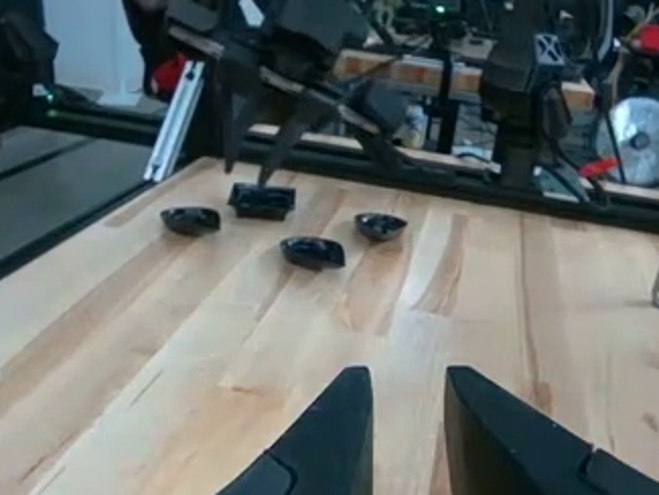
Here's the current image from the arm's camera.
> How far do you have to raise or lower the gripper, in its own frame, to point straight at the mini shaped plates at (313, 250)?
10.1 cm down
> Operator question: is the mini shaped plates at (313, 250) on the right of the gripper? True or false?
false
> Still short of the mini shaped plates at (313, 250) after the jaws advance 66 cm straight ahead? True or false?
false
